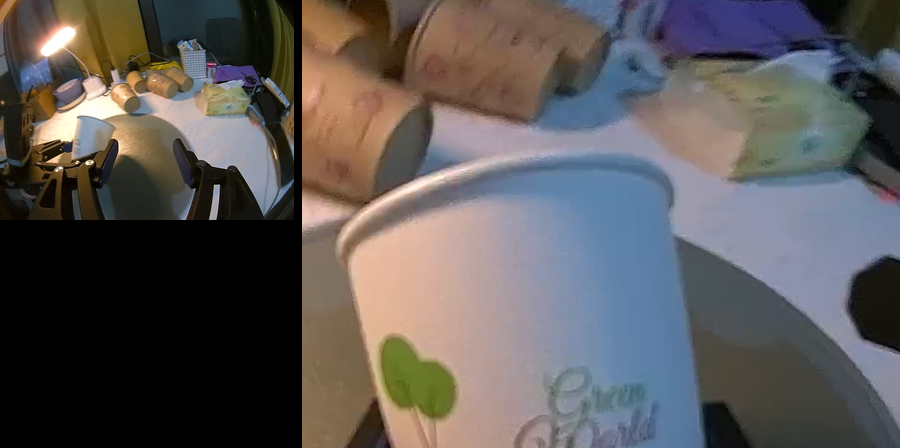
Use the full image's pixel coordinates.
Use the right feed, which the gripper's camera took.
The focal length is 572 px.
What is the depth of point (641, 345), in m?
0.088
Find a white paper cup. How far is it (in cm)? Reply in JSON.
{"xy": [531, 413], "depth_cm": 8.3}
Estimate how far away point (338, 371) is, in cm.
18.8
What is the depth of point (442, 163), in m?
0.302
